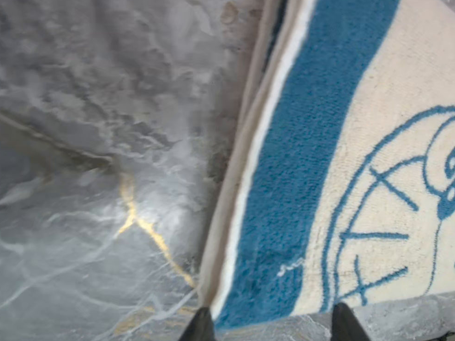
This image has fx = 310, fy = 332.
Along the approach direction, how far must the gripper still advance to reach the blue-cream cartoon towel at (403,149) in inches? Leave out the unit.
4.0
Which way is the blue-cream cartoon towel at (403,149) from the gripper, left or right?
right
